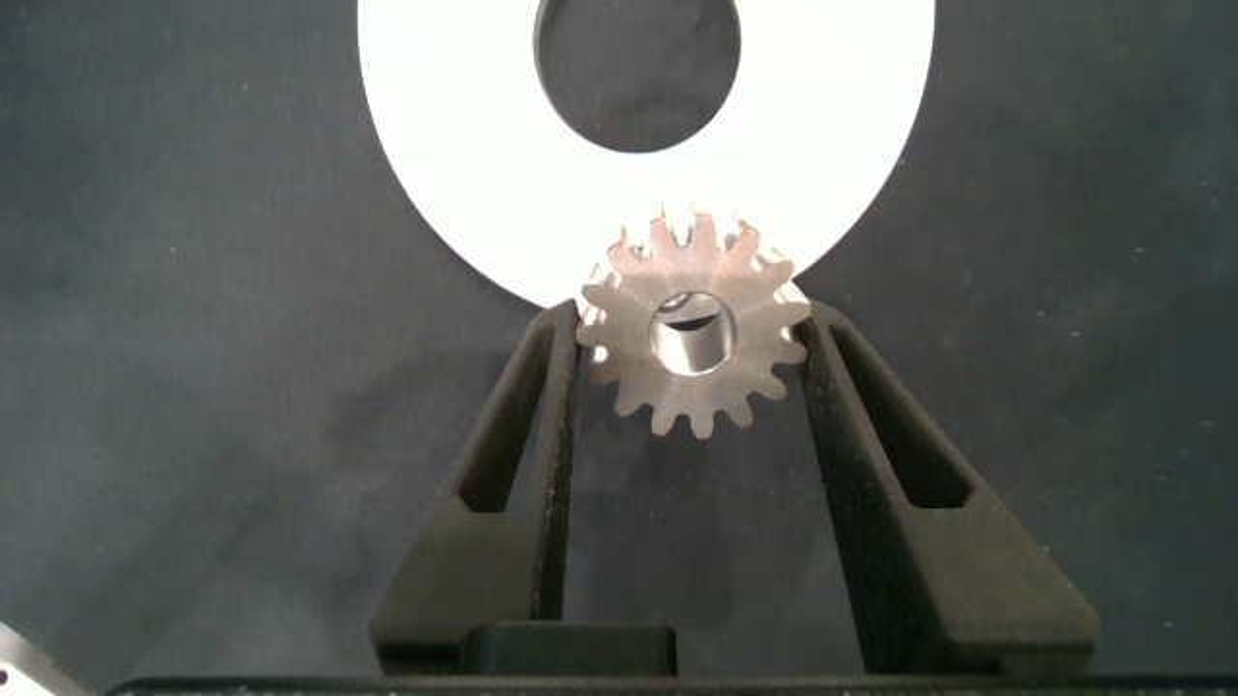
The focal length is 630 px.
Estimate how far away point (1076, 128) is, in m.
0.153
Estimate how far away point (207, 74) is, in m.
0.167
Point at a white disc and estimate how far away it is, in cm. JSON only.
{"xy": [527, 194], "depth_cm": 15.9}
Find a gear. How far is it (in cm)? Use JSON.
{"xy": [703, 327], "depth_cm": 11.6}
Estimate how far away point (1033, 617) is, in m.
0.063
